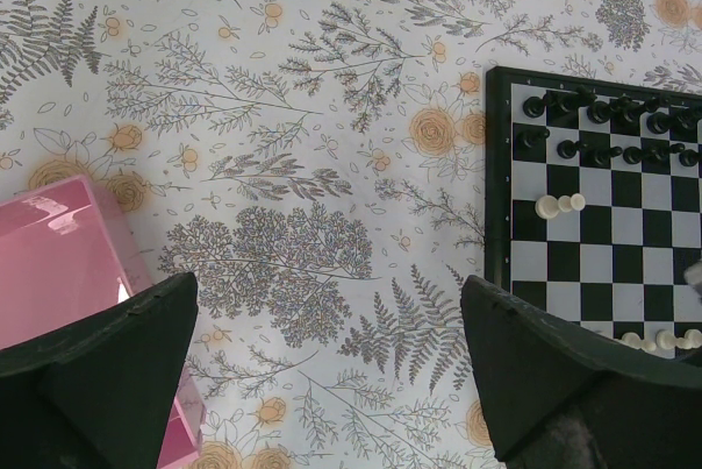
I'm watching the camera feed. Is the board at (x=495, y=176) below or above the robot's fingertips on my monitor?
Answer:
Above.
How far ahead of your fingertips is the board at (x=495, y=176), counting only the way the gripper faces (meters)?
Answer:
0.185 m.
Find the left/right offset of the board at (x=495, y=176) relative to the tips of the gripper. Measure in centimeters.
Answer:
Right by 13.2 cm.
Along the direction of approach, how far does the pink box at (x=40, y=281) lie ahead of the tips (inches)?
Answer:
3.3 in.
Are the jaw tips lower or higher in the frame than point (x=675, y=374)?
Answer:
Higher.
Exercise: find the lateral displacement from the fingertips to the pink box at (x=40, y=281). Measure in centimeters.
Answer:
Left by 19.3 cm.
